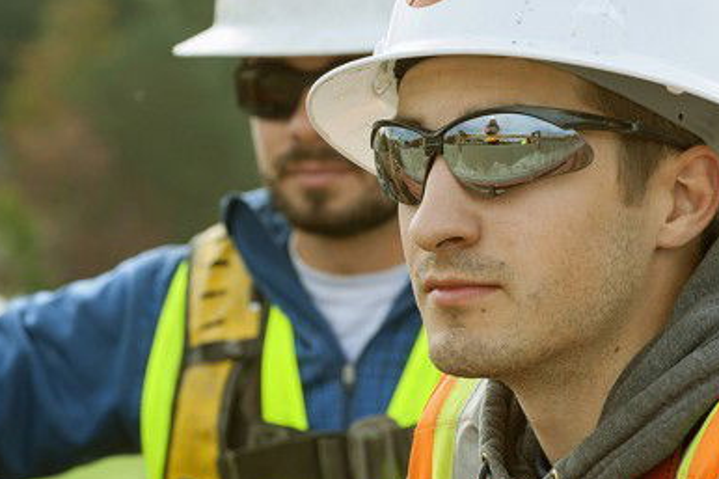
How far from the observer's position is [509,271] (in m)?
2.69

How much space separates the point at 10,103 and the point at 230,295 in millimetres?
62224

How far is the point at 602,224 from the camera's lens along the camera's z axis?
107 inches

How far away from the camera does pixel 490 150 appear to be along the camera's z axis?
2687 mm

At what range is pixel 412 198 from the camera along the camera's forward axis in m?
2.87

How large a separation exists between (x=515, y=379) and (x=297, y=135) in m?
1.85

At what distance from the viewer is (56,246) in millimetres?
57973

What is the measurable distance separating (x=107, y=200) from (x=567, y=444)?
54926 millimetres

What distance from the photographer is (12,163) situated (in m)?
63.1

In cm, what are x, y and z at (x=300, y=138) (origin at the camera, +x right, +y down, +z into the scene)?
(-13, -23, 453)

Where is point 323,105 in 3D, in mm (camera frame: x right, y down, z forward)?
(-63, -231, 3442)

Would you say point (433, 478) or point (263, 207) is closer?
point (433, 478)

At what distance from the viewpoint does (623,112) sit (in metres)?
2.78

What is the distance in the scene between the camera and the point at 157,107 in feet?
182

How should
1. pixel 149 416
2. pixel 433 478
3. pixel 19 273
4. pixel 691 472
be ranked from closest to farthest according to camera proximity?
pixel 691 472 < pixel 433 478 < pixel 149 416 < pixel 19 273

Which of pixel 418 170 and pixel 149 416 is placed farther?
pixel 149 416

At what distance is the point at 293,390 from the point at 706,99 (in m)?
1.75

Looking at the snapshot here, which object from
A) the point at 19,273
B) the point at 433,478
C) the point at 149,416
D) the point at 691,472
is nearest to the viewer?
the point at 691,472

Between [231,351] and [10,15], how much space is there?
65643mm

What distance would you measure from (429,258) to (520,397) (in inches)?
9.8

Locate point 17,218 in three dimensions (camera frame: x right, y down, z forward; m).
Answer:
(-10.92, -0.66, 63.94)

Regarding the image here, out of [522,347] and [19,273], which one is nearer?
[522,347]

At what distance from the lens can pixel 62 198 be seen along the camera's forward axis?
58436mm
